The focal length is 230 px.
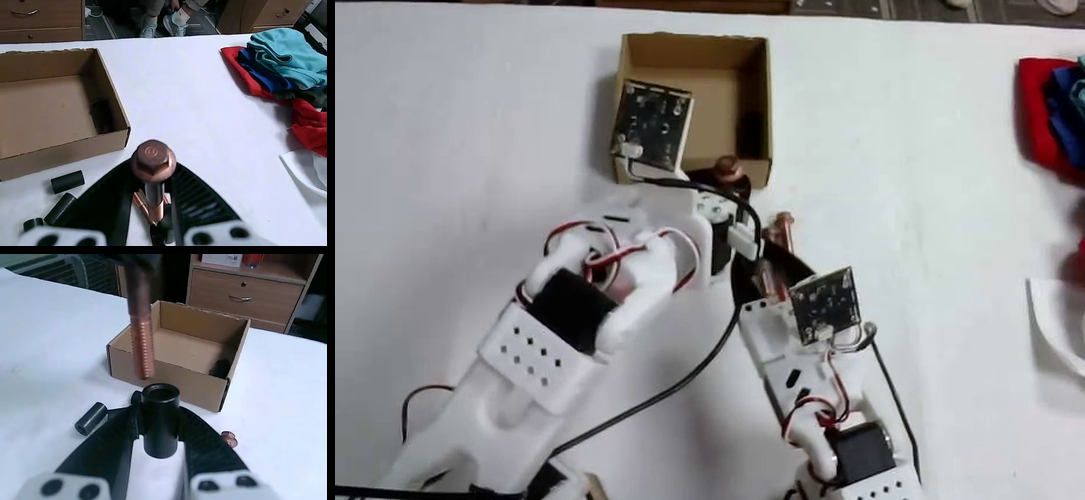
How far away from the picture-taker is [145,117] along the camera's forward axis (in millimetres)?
374

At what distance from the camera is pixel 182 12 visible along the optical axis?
5.015 feet

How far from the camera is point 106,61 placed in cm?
42.5

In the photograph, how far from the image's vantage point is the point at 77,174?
27.7cm

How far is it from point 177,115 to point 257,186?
0.167 meters

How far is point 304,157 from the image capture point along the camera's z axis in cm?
39.8

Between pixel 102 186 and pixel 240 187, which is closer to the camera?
pixel 102 186

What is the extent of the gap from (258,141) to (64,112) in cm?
31.9

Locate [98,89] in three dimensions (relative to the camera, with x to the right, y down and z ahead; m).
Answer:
(-0.106, -0.054, 0.376)

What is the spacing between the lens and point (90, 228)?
0.079 m

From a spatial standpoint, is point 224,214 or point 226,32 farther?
point 226,32

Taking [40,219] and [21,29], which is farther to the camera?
[21,29]

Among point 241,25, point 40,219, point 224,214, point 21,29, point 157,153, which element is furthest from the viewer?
point 241,25

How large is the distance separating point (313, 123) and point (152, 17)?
4.267ft

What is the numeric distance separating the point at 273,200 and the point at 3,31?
122.5 centimetres

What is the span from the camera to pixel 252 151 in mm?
386

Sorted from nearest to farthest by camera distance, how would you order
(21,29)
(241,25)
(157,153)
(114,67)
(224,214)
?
(224,214) → (157,153) → (114,67) → (21,29) → (241,25)

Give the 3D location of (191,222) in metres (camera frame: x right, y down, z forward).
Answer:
(0.010, 0.037, 0.087)

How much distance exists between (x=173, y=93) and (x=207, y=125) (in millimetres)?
85

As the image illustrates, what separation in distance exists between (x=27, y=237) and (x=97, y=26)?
5.350 ft

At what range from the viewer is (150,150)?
0.115 meters

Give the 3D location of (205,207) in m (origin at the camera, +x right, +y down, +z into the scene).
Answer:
(0.017, 0.035, 0.095)

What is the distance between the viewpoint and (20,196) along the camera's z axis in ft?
0.862
